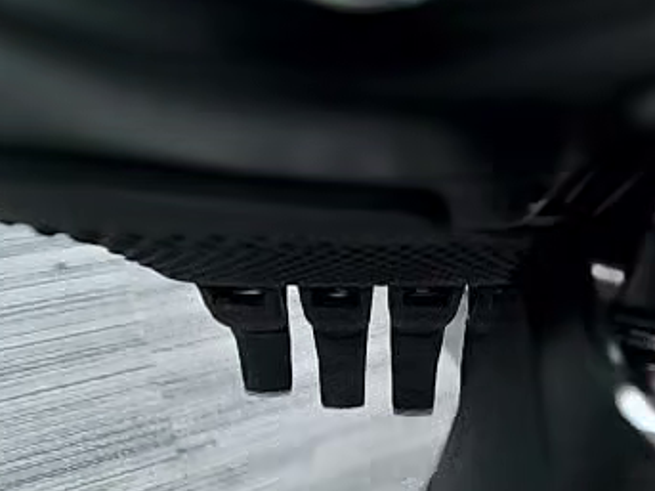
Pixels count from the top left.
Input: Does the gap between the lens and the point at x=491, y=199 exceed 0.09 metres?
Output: no
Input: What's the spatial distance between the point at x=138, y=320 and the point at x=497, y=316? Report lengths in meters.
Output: 0.639 metres
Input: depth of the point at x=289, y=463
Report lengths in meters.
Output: 0.581 metres
